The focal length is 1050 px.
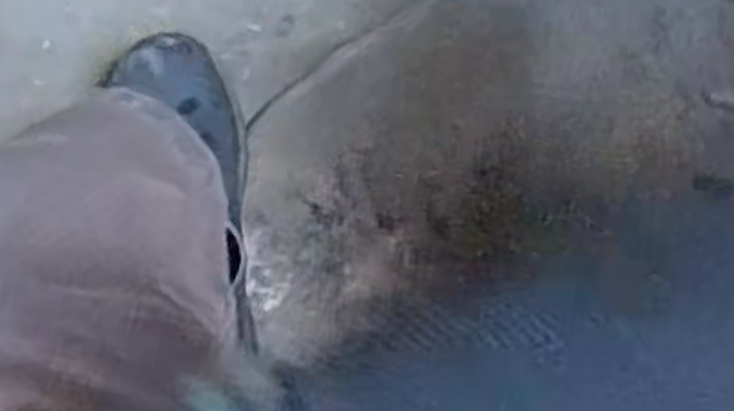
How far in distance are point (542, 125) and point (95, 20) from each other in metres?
0.383

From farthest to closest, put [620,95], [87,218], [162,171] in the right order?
1. [620,95]
2. [162,171]
3. [87,218]

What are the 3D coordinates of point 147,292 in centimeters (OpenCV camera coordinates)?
(-10.5, 4.1, 52.0)

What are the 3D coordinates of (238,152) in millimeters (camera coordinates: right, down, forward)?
(-96, -40, 794)

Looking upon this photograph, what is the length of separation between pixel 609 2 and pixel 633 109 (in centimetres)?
10.3

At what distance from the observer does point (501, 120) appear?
0.803m

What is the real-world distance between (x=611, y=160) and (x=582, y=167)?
2.2cm

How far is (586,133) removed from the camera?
0.781m

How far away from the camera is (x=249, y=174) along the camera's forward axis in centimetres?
79.9

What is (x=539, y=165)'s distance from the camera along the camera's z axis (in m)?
0.780

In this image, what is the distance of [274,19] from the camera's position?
2.866 ft

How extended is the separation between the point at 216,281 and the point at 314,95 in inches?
11.38

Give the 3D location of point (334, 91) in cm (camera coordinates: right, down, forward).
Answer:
(-2.6, -9.1, 83.3)

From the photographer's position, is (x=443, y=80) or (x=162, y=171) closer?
(x=162, y=171)

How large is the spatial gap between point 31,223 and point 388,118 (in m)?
0.414

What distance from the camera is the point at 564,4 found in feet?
2.734

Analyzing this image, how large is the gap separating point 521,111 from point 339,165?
5.75 inches

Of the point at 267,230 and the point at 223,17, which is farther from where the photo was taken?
the point at 223,17

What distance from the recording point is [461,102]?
32.05 inches

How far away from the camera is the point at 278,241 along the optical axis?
0.782 m

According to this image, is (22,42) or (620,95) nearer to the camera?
(620,95)

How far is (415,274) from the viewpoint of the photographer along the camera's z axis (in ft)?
2.481

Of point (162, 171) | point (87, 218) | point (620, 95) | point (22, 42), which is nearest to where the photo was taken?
point (87, 218)
